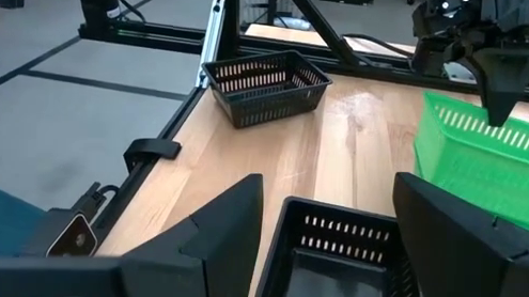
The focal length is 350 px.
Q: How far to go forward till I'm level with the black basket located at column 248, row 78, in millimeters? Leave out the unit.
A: 426
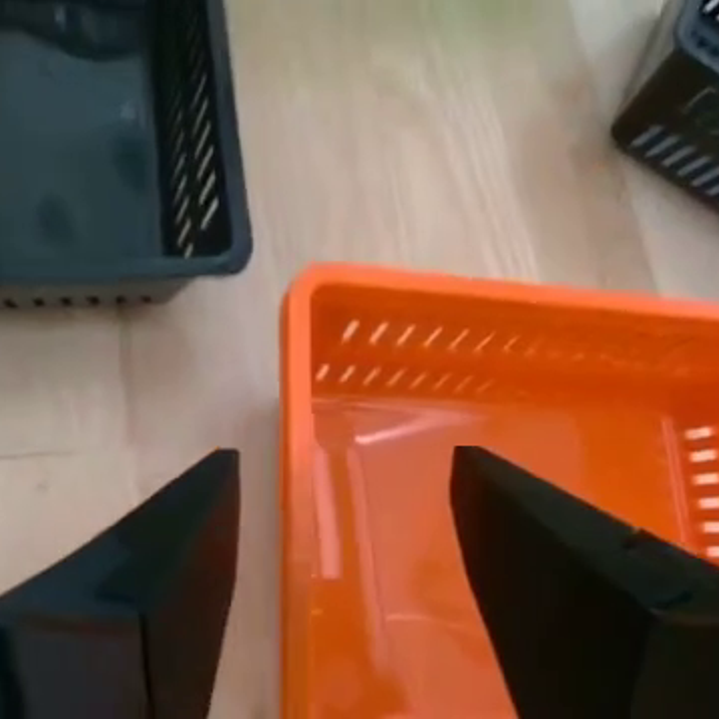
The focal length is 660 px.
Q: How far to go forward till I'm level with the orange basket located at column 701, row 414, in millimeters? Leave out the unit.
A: 88
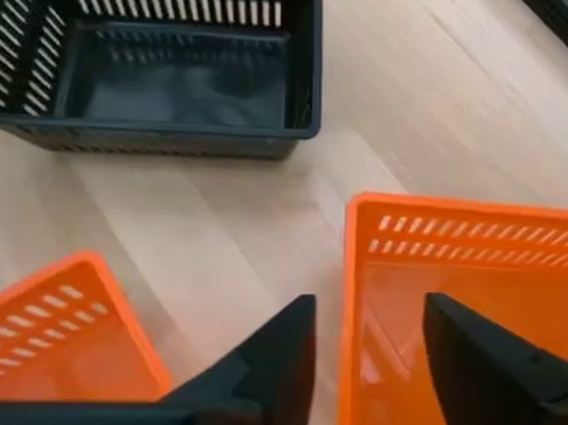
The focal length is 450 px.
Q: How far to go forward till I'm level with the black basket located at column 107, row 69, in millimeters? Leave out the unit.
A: 162
